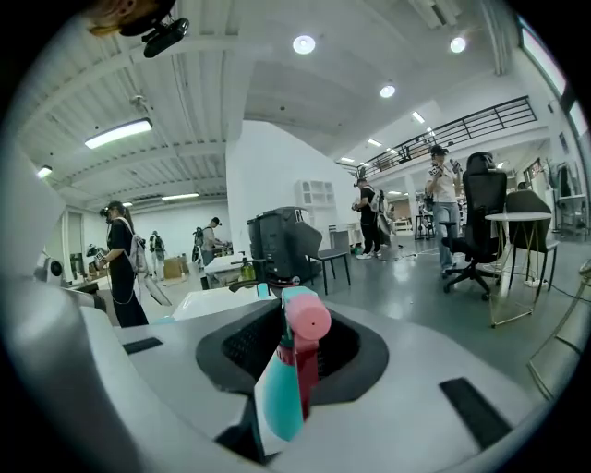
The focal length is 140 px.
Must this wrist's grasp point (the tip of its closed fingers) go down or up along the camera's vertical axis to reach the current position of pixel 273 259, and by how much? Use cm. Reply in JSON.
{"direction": "down", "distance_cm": 30.2}

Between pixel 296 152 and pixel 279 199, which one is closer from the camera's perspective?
pixel 279 199

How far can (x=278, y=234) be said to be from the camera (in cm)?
176.6

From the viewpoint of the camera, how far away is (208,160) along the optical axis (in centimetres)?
272.2

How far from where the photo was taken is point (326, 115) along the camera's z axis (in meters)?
4.835

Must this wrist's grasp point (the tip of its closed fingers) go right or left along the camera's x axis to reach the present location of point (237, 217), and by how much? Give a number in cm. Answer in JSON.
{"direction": "left", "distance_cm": 87.9}

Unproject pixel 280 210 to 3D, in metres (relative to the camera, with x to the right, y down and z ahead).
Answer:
(-0.196, -0.293, 1.815)

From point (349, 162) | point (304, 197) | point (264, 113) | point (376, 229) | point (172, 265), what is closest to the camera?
point (376, 229)

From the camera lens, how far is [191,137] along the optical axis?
1.835 m

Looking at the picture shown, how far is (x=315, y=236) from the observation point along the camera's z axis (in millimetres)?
1346

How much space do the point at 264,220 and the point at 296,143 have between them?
254.4cm

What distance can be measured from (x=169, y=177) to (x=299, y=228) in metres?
4.081

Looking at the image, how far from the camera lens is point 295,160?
3.148 metres

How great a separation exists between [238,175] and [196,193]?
2.746m

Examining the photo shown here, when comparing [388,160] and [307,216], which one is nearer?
[307,216]

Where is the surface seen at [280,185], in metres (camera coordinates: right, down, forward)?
(-0.314, -0.993, 2.846)

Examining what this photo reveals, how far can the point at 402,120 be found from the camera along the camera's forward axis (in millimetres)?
3923

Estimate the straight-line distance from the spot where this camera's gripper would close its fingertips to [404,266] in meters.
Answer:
2.329

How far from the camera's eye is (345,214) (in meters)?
3.698

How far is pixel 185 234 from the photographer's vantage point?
4.183 metres

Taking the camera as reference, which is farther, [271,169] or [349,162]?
[349,162]

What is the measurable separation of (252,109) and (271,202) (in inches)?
176.73

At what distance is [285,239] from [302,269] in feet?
1.514

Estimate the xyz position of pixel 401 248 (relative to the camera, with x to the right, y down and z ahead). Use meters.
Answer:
(2.456, 0.362, 2.781)

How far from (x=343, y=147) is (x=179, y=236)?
27.141 ft

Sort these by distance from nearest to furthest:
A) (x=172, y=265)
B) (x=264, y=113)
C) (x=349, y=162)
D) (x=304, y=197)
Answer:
(x=304, y=197), (x=172, y=265), (x=264, y=113), (x=349, y=162)

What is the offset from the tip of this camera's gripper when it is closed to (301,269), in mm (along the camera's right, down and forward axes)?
(91, 439, 1722)
